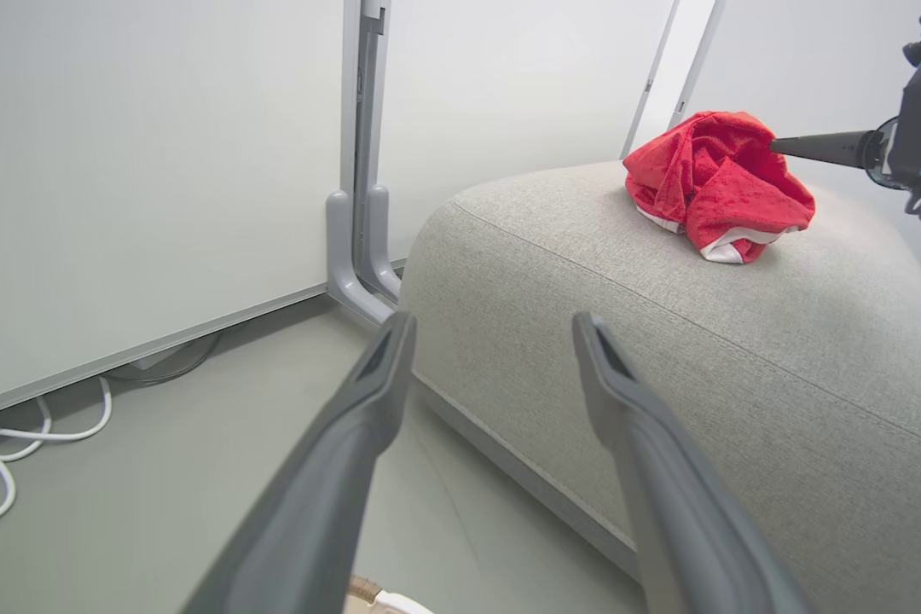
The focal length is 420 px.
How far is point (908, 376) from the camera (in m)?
0.29
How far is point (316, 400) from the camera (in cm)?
60.9
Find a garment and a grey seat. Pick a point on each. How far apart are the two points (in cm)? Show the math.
Garment: at (714, 186), depth ≈ 36.2 cm
Grey seat: at (797, 350), depth ≈ 30.2 cm
Offset across the image ≈ 14.0 cm
Depth offset = 36.2 − 30.2 = 6.0 cm
Total distance = √(offset across the image² + depth offset²) = √(14.0² + 6.0²) = 15.2 cm
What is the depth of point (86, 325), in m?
0.46
